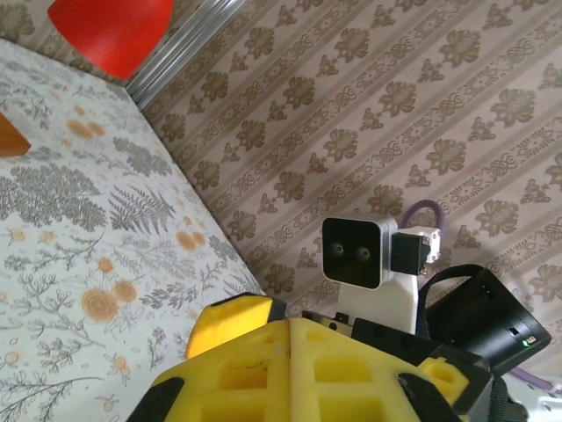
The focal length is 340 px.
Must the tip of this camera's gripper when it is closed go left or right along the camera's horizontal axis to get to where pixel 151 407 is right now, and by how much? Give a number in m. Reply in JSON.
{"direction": "left", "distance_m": 0.024}

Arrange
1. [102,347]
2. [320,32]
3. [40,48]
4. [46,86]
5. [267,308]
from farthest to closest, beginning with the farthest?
1. [320,32]
2. [40,48]
3. [46,86]
4. [102,347]
5. [267,308]

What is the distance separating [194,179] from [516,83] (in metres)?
0.655

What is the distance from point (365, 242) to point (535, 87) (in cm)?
58.6

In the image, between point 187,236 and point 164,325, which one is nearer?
point 164,325

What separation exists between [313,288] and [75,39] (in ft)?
1.868

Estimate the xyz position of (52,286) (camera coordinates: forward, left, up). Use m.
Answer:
(0.333, 0.228, -0.073)

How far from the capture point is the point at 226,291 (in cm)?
57.5

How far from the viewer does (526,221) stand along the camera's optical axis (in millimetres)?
590

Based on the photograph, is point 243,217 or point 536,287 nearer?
point 536,287

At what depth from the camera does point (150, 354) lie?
373mm

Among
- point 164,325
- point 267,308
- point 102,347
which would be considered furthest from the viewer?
point 164,325

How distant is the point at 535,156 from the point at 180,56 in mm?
732

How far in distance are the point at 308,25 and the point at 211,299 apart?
560mm

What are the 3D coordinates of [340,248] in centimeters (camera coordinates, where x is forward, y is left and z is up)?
(21.0, -3.4, -2.3)

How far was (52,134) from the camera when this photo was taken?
47.1 centimetres

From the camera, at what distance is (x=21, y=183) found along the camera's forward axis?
37.9cm

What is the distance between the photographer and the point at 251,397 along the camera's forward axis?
0.059m

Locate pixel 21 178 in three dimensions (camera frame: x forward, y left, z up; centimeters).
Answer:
(38.4, 29.8, 3.8)

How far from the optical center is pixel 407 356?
17.9 centimetres

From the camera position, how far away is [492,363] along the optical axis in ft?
0.736

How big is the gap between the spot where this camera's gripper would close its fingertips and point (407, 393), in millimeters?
41

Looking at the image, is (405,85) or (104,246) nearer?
(104,246)

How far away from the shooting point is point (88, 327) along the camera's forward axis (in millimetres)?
335

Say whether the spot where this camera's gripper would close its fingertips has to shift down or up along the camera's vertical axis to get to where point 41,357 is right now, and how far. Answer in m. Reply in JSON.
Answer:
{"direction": "down", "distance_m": 0.088}

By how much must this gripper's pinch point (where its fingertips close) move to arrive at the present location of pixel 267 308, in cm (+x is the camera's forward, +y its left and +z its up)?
(12.2, 1.2, -2.6)

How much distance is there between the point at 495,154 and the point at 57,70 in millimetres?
779
